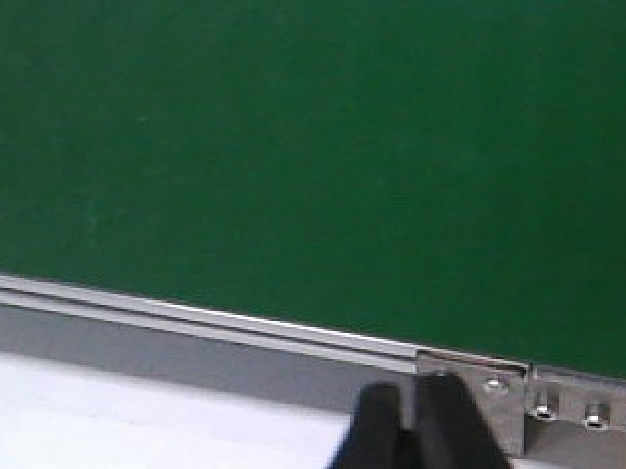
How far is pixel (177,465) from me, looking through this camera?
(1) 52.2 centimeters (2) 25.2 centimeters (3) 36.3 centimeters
3
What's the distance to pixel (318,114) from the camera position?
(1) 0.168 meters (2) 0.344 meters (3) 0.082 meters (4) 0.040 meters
2
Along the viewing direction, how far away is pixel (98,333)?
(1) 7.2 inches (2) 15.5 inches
2
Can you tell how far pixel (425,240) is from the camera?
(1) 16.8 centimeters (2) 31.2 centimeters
2
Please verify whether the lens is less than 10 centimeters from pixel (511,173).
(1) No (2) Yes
1
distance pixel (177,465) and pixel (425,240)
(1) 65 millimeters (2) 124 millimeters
2
